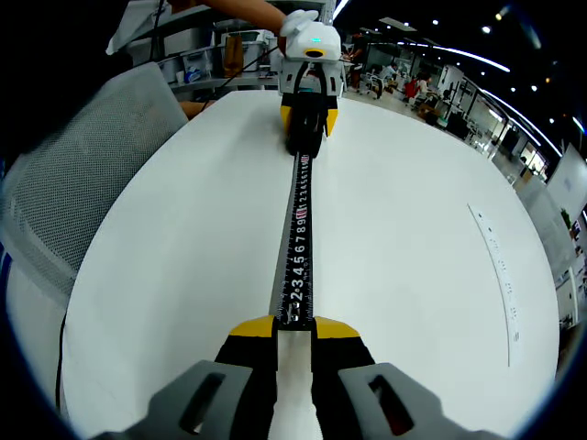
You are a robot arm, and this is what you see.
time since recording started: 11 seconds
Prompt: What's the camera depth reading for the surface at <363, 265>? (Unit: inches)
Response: About 6.7 in.

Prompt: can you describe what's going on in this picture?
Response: a gripper with yellow-tipped fingers is at one end of a black measuring tape, stretched over a white table towards another gripper-like device. a mesh-backed chair sits to the left, and a busy indoor workspace with ceiling lights is in the background.

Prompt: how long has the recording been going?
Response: 11 seconds

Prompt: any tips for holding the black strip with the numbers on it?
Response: grip it gently by the end and keep it taut so it doesn't bend or twist.

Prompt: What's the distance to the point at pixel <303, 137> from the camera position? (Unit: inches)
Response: The point at pixel <303, 137> sits about 9.5 in away.

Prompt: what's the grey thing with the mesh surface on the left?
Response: a chair backrest

